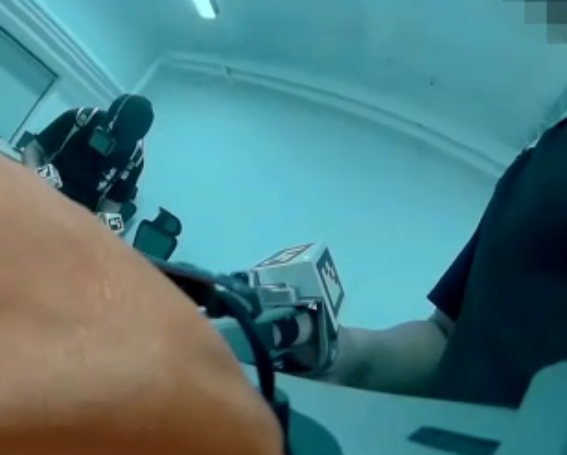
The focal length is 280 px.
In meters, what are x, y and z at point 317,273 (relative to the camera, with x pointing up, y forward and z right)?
(-0.039, 0.250, 0.029)

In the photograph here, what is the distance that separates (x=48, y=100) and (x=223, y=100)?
206.1 cm

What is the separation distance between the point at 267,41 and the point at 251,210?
176.0 centimetres

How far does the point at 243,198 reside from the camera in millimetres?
2389

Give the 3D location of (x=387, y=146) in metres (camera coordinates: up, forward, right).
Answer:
(0.674, 2.502, 0.919)

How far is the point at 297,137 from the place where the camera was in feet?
8.335

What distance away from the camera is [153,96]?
2.743 m

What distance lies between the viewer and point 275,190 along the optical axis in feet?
7.891

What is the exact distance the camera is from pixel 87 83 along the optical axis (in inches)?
93.80

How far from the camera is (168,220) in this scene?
2060mm

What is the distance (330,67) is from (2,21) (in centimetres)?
335.8

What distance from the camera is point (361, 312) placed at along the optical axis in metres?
2.136

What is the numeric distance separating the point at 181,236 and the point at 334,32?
89.81 inches

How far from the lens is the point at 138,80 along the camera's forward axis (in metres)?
2.710

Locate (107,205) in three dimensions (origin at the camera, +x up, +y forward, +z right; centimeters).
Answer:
(9.5, 102.3, -73.9)

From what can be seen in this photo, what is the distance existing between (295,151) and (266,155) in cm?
25.8

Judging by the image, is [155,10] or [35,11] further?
[155,10]

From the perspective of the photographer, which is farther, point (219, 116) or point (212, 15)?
point (219, 116)

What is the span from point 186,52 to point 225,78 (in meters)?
0.672

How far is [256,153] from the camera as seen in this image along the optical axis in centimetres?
250.3
